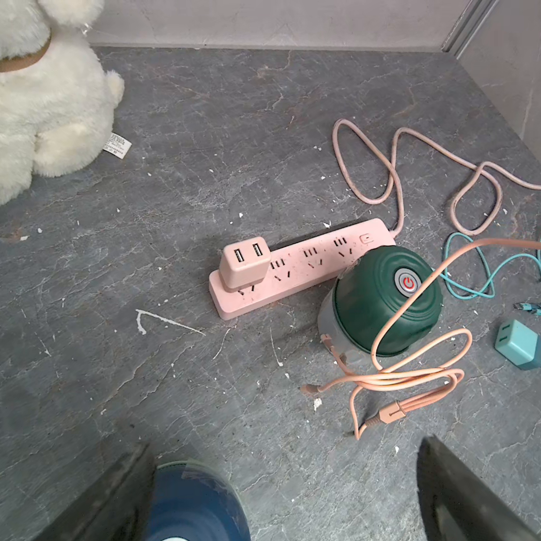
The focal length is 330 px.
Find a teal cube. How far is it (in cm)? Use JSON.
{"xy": [520, 346], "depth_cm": 38.8}
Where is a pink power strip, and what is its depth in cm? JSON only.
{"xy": [310, 261], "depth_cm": 35.8}
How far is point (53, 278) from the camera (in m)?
0.305
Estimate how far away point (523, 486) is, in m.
0.342
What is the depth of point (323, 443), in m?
0.306
